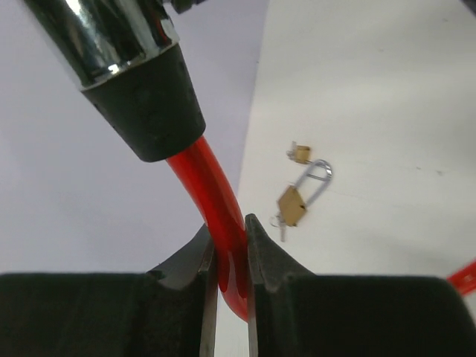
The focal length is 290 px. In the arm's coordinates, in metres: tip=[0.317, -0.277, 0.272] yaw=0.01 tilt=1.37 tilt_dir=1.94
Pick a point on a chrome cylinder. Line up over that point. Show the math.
Chrome cylinder: at (100, 37)
Where the gripper would land: (469, 241)
Gap right in the picture ≈ 0.077 m (measured parallel to the ground, though from here the point appears left of the landing spot)
Gap up in the picture ≈ 0.017 m
Picture right, in the arm's axes = (cos(yaw), sin(yaw)) = (cos(0.01), sin(0.01)) = (1.000, 0.010)
Picture up, in the arm's axes = (-sin(yaw), cos(yaw)) = (-0.010, 1.000)
Move = gap right × picture right + gap up × picture up = 0.077 × (1.000, 0.010) + 0.017 × (-0.010, 1.000) = (0.077, 0.018) m
New position = tip + move = (0.317, -0.277) + (0.077, 0.018) = (0.394, -0.259) m
Distance to move = √(0.077² + 0.018²) = 0.079 m
Lined up before moving (within 0.02 m)? 0.079 ≥ 0.02, so no
